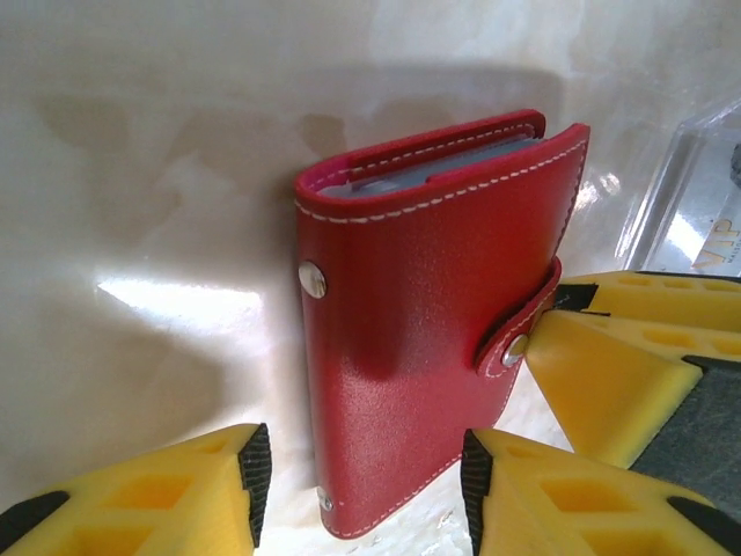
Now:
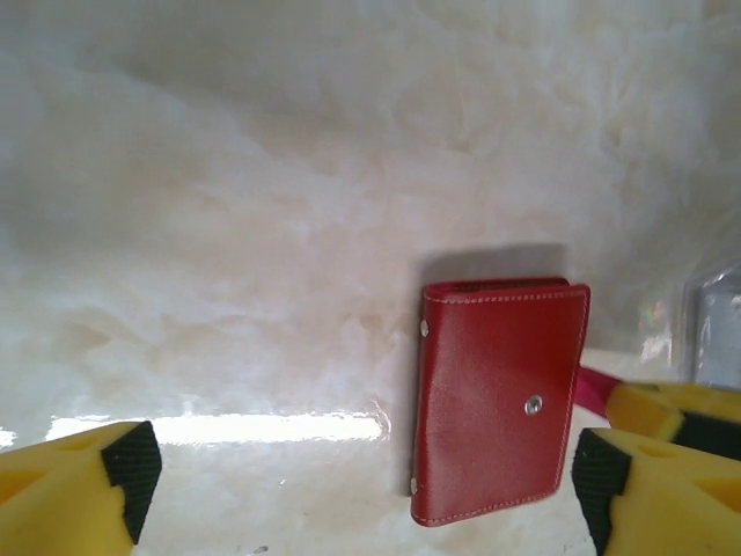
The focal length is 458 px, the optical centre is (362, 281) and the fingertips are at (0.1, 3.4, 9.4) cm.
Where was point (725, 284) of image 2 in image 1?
[724, 126]
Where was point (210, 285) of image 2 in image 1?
out of view
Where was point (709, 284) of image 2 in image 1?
[709, 125]
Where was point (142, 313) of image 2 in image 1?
out of view
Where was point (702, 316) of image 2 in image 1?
[684, 174]
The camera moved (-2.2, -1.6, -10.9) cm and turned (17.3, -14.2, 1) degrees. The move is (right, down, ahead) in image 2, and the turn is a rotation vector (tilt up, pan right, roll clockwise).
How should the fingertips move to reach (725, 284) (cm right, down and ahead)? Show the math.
Same point in image 1: (724, 126)
Lens distortion: small
Corrected for the turn = (724, 126) rotated by (-17.3, 14.2, -1) degrees = (919, 241)
Disparity in x = 919 - 725 = 194 px
Pixels from centre = 919 - 362 = 557 px
Depth = (focal length * move right - pixels from centre * move ahead) / disparity = (458 * (-2.2) - 557 * (-10.9)) / 194 = (-1007.6 - (-6071.3)) / 194 = 5063.7 / 194 = 26.1 cm
Right of the camera: about 21.0 cm
Down from the camera: about 0.1 cm
Offset = (right, down, depth) - fingertips = (21.0, 0.1, 26.1) - (0.1, 3.4, 9.4) = (20.9, -3.3, 16.7) cm
Between the fingers? no
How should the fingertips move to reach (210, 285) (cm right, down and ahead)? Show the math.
Same point in image 1: out of view, so can't triangulate
Estimated depth: about 14.9 cm
Right of the camera = (x - centre x) * depth / focal length = (210 - 362) * 14.9 / 458 = -4.9 cm
Down from the camera = (y - centre y) * depth / focal length = (285 - 281) * 14.9 / 458 = 0.1 cm
Offset = (right, down, depth) - fingertips = (-4.9, 0.1, 14.9) - (0.1, 3.4, 9.4) = (-5.0, -3.3, 5.5) cm
Between the fingers? no
